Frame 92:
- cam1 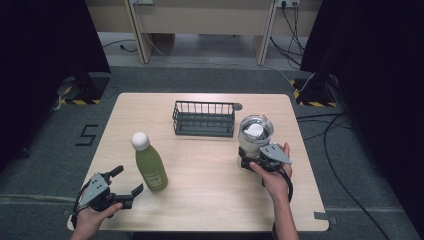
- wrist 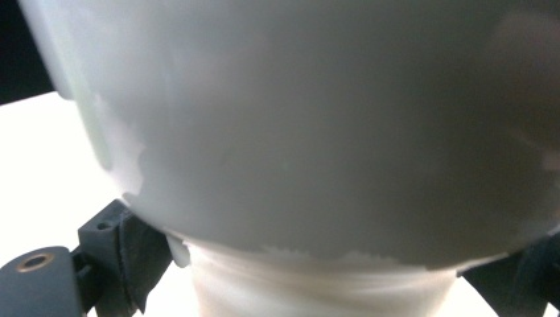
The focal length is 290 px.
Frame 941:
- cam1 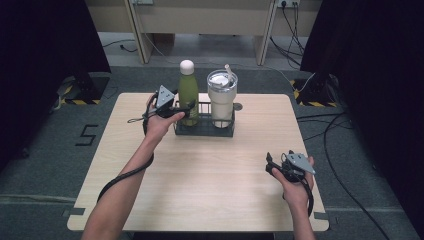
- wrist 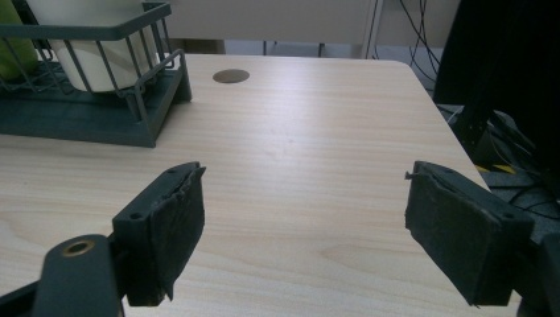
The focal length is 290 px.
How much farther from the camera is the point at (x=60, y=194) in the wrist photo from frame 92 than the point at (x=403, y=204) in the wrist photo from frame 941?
2.1 inches

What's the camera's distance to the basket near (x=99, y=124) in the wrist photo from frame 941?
10.4 inches

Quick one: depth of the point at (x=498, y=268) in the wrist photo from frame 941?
2.6 inches

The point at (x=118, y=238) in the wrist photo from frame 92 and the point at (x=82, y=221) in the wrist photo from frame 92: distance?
8.3 inches

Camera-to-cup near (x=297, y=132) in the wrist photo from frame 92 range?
1.8 inches

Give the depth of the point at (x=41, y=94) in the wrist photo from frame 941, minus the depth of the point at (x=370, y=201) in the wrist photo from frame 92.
9.7 inches

